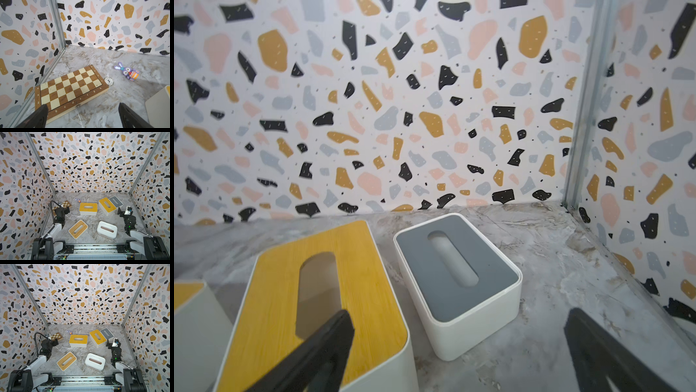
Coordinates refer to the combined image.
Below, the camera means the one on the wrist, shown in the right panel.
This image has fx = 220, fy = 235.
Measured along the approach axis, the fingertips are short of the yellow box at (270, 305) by 0.077 m.
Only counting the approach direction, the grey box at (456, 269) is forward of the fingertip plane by 0.158 m.
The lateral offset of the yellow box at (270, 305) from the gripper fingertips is 0.179 m left.
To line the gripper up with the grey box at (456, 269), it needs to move 0.007 m left.
